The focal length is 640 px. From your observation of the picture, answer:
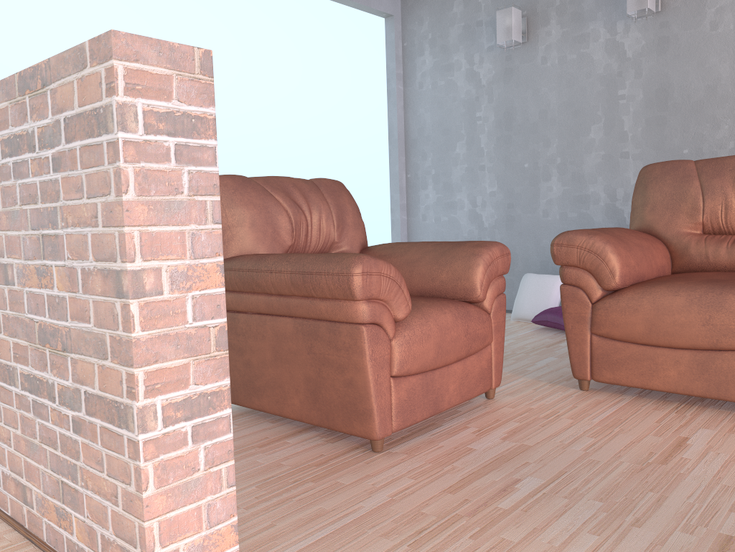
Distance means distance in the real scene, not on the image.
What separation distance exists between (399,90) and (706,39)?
225cm

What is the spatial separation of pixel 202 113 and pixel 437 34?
4133 mm

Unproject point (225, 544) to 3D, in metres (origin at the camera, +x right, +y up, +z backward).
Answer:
(-0.28, -0.53, -1.27)

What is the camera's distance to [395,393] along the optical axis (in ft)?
6.58

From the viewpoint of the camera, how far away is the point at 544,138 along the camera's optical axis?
4.42 m

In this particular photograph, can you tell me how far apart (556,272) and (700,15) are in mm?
1780

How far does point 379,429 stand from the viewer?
1.95 m

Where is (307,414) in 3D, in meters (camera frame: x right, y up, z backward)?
(-0.20, -0.46, -2.13)

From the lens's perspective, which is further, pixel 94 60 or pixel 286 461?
pixel 286 461

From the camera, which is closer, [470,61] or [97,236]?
[97,236]

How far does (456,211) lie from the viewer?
16.3 feet

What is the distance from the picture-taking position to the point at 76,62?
3.76 ft

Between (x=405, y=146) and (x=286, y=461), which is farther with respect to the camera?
(x=405, y=146)

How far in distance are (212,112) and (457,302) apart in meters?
1.35

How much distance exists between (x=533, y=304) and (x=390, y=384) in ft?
8.07

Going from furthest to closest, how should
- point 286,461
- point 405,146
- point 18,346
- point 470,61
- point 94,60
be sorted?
point 405,146 → point 470,61 → point 286,461 → point 18,346 → point 94,60

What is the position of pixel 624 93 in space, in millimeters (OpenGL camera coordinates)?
(1635, 1156, -4044)

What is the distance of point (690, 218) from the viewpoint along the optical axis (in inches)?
114

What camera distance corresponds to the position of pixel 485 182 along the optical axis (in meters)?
4.76

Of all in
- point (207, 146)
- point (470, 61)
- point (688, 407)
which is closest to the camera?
point (207, 146)

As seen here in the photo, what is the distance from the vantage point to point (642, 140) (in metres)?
4.00

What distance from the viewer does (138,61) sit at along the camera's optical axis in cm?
110

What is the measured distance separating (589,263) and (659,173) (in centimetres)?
88
